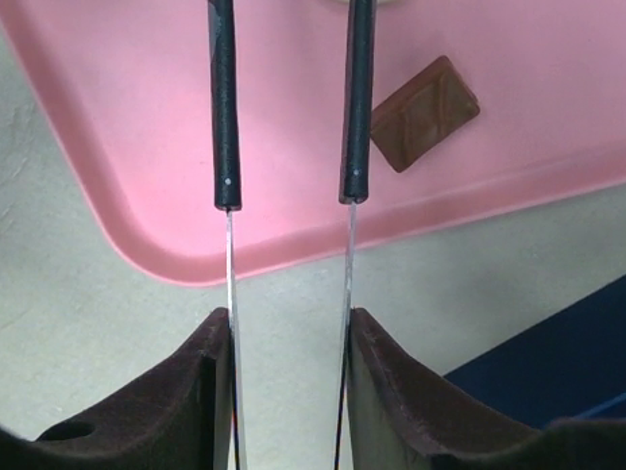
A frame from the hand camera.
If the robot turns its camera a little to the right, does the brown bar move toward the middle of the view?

yes

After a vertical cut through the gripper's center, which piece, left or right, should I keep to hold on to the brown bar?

right

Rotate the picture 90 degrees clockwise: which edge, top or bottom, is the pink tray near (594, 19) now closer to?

bottom

